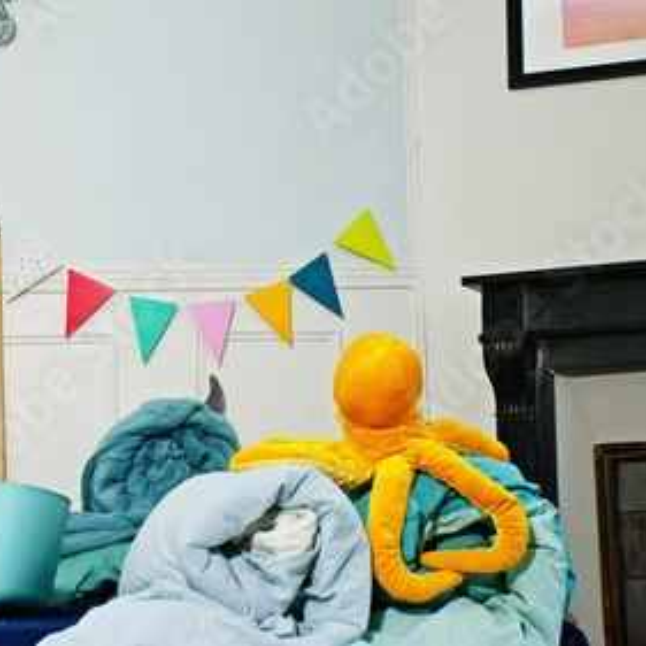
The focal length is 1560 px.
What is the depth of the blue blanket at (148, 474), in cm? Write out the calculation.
Opposite edges: (62, 552), (233, 426)
Real size: about 38.9 cm
Apparent size = sqrt((233 - 62)^2 + (552 - 426)^2) = 212 px
Distance from the camera = focal length * real size / apparent size = 1560 * 38.9 / 212 = 286.2 cm
